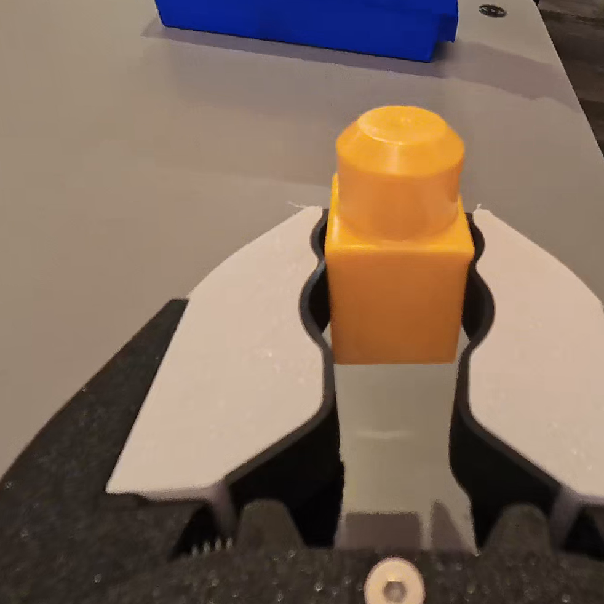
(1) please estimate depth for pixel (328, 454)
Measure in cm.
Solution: 7.9 cm
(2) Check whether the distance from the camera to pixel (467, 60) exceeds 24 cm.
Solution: yes
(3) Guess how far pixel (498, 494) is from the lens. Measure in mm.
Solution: 71 mm
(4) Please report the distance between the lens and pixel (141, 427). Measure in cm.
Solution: 7.7 cm
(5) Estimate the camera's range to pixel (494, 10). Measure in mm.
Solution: 544 mm
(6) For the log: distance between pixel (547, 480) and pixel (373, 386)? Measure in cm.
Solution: 19.5 cm
